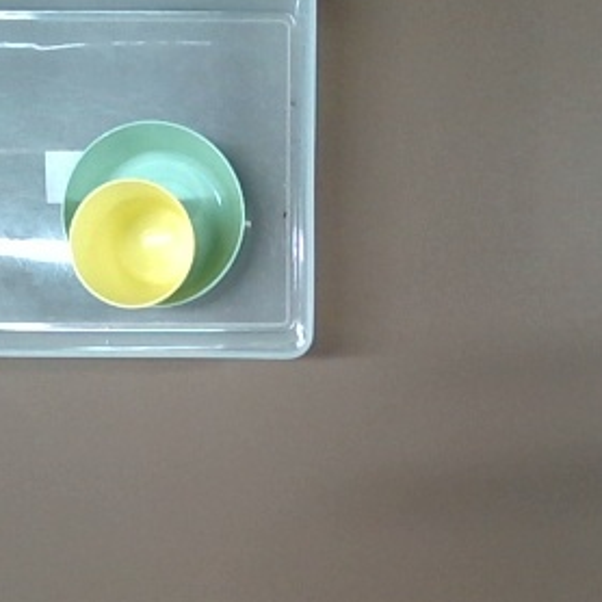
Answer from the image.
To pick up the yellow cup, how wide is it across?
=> 7.4 centimeters
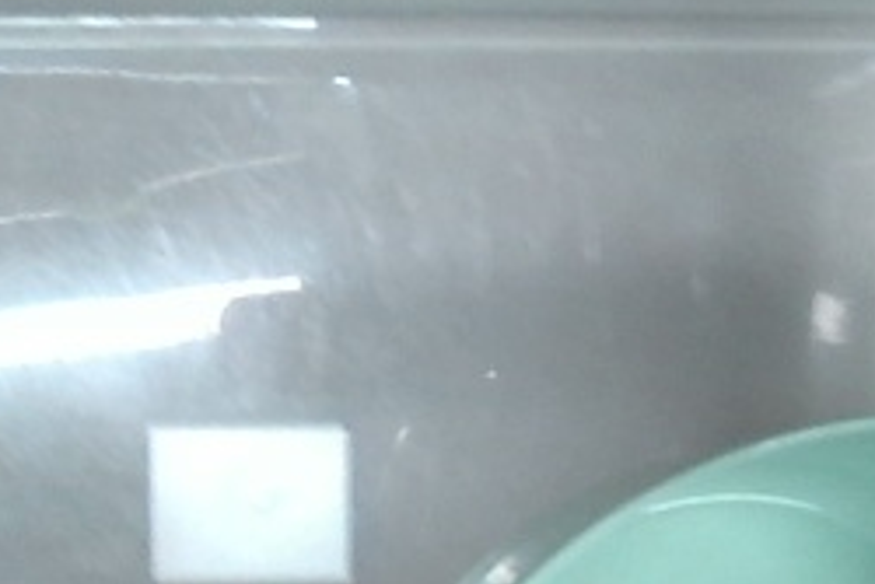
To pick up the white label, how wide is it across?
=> 4.5 centimeters
